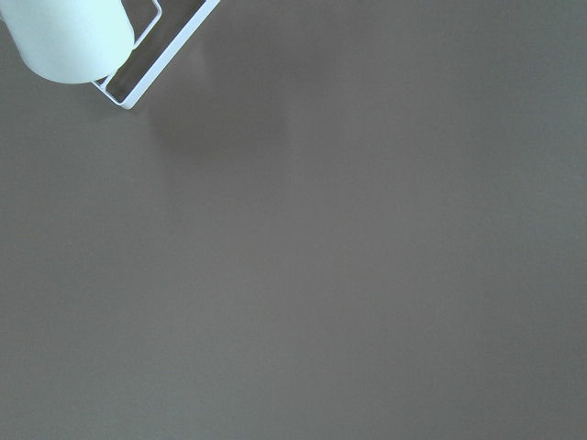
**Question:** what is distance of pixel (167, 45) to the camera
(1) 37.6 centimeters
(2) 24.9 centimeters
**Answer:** (1) 37.6 centimeters

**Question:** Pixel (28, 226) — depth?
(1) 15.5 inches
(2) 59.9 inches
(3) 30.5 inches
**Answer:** (1) 15.5 inches

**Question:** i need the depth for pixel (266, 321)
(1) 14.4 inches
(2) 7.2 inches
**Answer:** (1) 14.4 inches

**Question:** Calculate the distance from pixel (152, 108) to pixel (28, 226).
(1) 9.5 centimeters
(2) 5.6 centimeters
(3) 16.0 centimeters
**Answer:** (3) 16.0 centimeters

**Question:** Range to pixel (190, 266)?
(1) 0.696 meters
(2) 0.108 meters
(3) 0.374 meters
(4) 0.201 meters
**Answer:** (3) 0.374 meters

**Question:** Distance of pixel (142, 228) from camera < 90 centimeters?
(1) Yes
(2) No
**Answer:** (1) Yes

